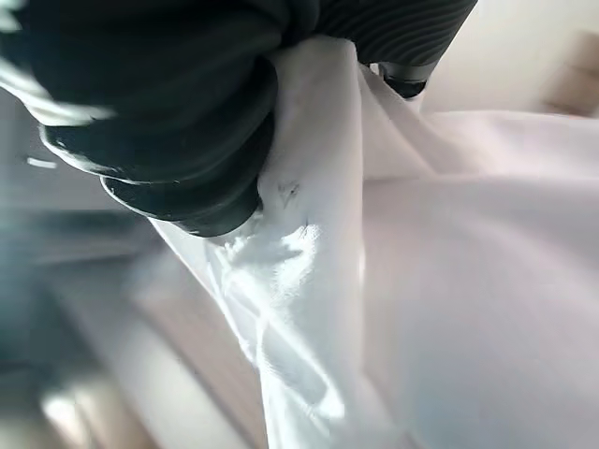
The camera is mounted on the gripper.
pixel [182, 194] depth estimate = 2.6 in
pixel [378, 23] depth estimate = 2.7 in
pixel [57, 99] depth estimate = 1.9 in
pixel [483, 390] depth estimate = 3.6 in
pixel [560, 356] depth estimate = 3.8 in
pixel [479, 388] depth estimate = 3.6 in
